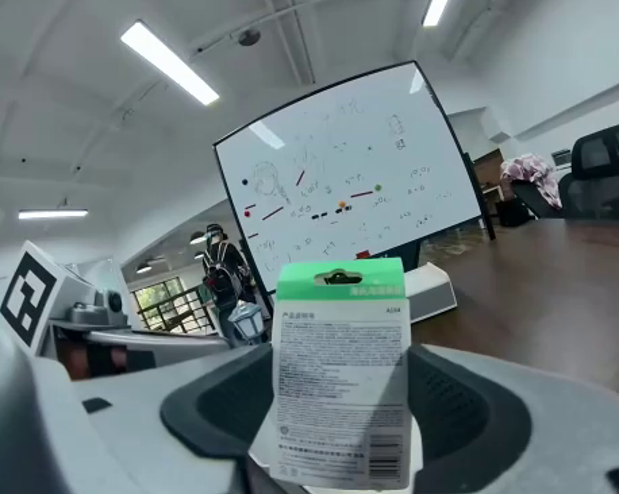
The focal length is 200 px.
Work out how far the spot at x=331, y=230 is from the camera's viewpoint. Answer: The spot at x=331, y=230 sits about 38 in away.
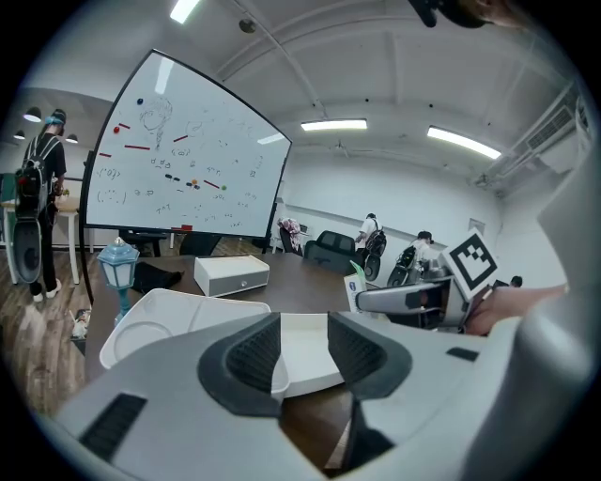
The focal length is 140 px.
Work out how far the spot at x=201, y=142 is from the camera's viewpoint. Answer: The spot at x=201, y=142 sits about 23 in away.
